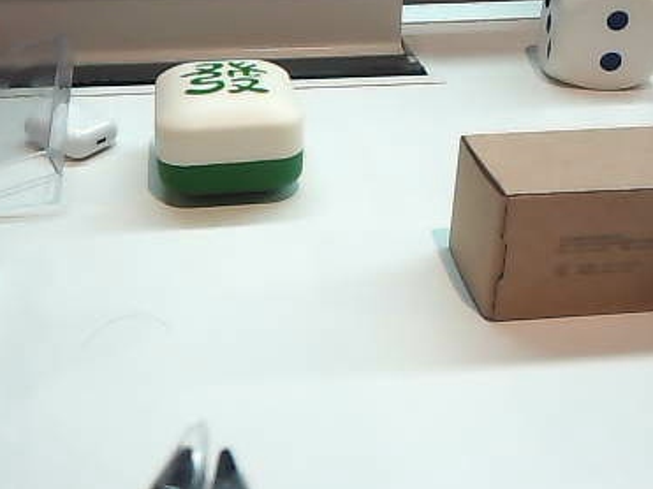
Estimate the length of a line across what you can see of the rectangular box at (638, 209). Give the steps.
Actual size ≈ 9.1 cm
Edge pixels: (635, 128), (644, 312)
Size in pixels = √((644 - 635)² + (312 - 128)²) = 184 px
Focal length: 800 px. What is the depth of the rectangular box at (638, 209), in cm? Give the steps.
Depth = focal length · actual size / size in pixels = 800 · 9.1 / 184 = 39.6 cm
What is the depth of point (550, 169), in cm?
36.7
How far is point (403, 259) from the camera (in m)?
0.42
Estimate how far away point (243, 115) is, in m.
0.45
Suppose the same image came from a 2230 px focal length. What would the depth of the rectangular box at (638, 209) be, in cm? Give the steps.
Depth = focal length · actual size / size in pixels = 2230 · 9.1 / 184 = 110.3 cm
